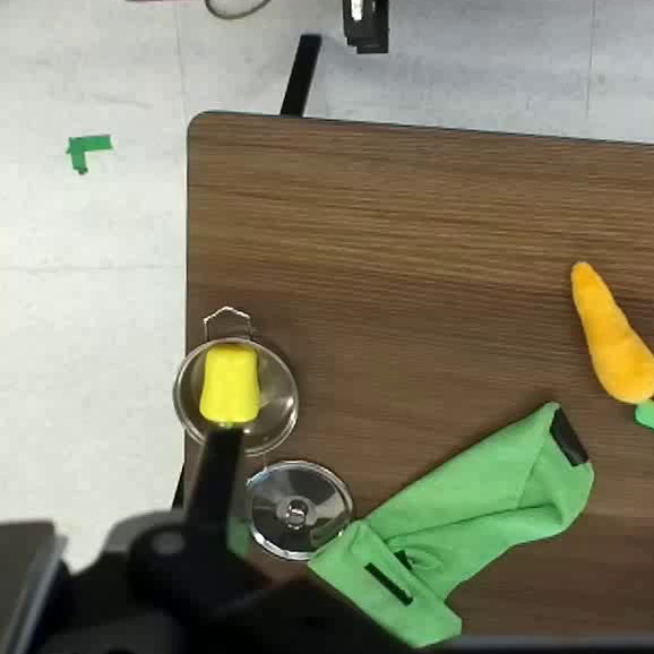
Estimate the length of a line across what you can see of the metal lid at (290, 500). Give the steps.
Actual size ~ 8.5 cm
Opposite edges: (264, 469), (326, 543)
Size in the image = sqrt((326 - 264)**2 + (543 - 469)**2) = 97 px
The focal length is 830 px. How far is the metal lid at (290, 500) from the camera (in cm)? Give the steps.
Depth = focal length * actual size / size in the image = 830 * 8.5 / 97 = 72.7 cm
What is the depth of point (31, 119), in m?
1.477
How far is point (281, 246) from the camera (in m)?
0.632
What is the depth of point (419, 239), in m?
0.613
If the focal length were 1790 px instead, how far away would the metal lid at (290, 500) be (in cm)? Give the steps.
Depth = focal length * actual size / size in the image = 1790 * 8.5 / 97 = 156.9 cm
